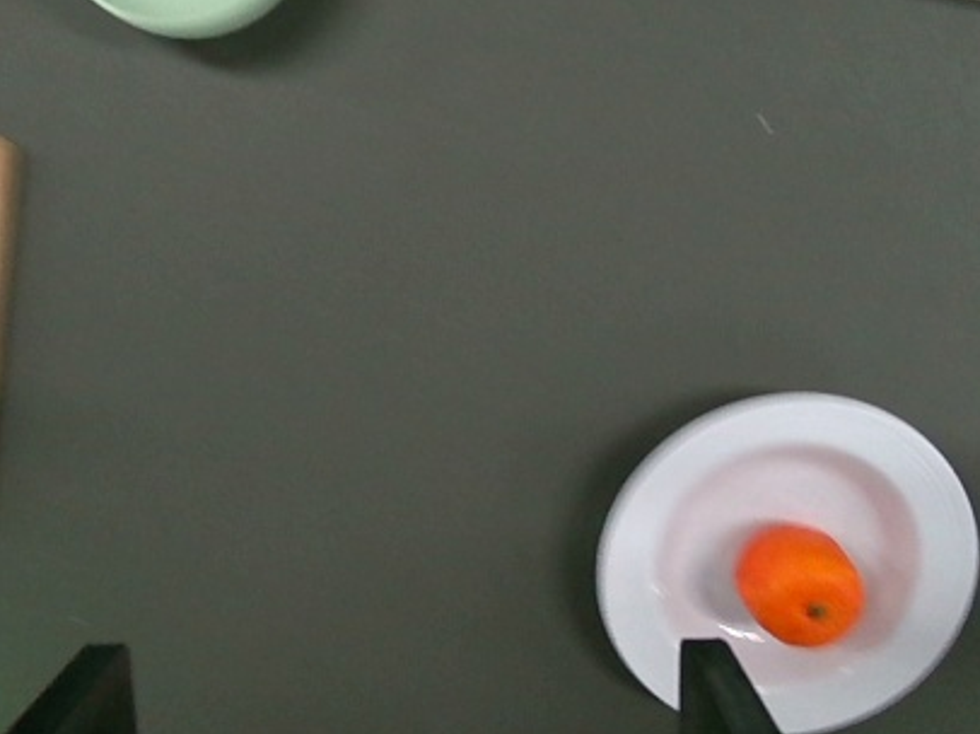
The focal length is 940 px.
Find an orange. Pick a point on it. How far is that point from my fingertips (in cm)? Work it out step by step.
Where the fingertips would meet: at (409, 702), depth ≈ 16.4 cm
Orange: at (800, 583), depth ≈ 52.5 cm
Forward = object depth - fingertip depth = 52.5 - 16.4 = 36.1 cm
Right of the fingertips ≈ 19.7 cm
Down from the fingertips ≈ 7.0 cm
Straight-line distance = √(forward² + right² + down²) = √(36.1² + 19.7² + 7.0²) = 41.7 cm
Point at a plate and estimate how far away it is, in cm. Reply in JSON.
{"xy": [894, 484], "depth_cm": 54.5}
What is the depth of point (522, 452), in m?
0.566
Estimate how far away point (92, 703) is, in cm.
13.5
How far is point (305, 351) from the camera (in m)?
0.552
